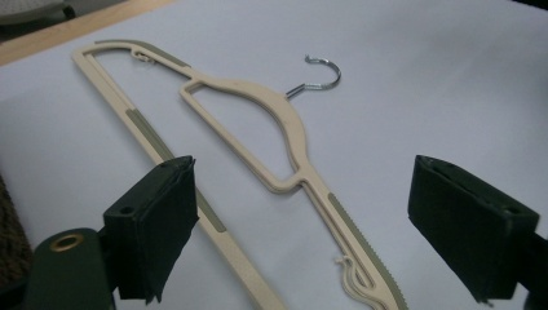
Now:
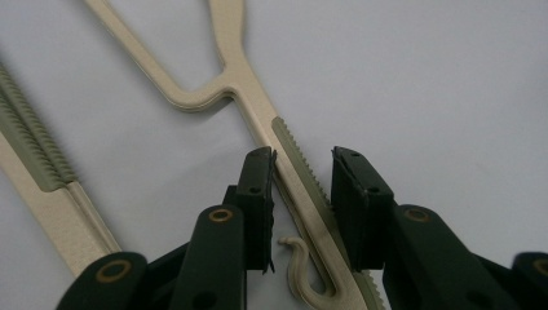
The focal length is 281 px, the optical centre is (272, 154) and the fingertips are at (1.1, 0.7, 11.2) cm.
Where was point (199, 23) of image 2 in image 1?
[282, 145]
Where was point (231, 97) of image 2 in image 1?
[302, 185]
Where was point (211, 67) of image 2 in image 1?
[290, 169]
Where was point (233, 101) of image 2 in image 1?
[302, 187]
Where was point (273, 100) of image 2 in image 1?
[327, 184]
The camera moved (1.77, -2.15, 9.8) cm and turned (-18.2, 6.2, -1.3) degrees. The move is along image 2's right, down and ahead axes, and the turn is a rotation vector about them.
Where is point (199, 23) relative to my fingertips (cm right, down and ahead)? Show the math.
In image 1: (282, 145)
Lens distortion: small
Without the rotation = (282, 145) rotated by (18.2, -6.2, 1.3) degrees = (252, 51)
Parallax in x = 252 - 199 = 53 px
Pixels from centre = 252 - 272 = -20 px
Depth = (focal length * move right - pixels from centre * move ahead) / parallax = (281 * 1.77 - (-20) * 9.8) / 53 = (497.37 - (-196)) / 53 = 693.37 / 53 = 13.1 cm
Right of the camera = (x - centre x) * depth / focal length = (199 - 272) * 13.1 / 281 = -3.4 cm
Down from the camera = (y - centre y) * depth / focal length = (23 - 154) * 13.1 / 281 = -6.1 cm
Offset = (right, down, depth) - fingertips = (-3.4, -6.1, 13.1) - (1.1, 0.7, 11.2) = (-4.5, -6.8, 1.9) cm
Would closing now pinch that exact spot? no
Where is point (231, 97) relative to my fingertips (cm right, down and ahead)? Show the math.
In image 1: (302, 185)
Lens distortion: small
Without the rotation = (302, 185) rotated by (18.2, -6.2, 1.3) degrees = (272, 95)
Parallax in x = 272 - 231 = 41 px
Pixels from centre = 272 - 272 = 0 px
Depth = (focal length * move right - pixels from centre * move ahead) / parallax = (281 * 1.77 - 0 * 9.8) / 41 = (497.37 - 0) / 41 = 497.37 / 41 = 12.1 cm
Right of the camera = (x - centre x) * depth / focal length = (231 - 272) * 12.1 / 281 = -1.8 cm
Down from the camera = (y - centre y) * depth / focal length = (97 - 154) * 12.1 / 281 = -2.5 cm
Offset = (right, down, depth) - fingertips = (-1.8, -2.5, 12.1) - (1.1, 0.7, 11.2) = (-2.9, -3.2, 0.9) cm
Would closing now pinch that exact spot? no
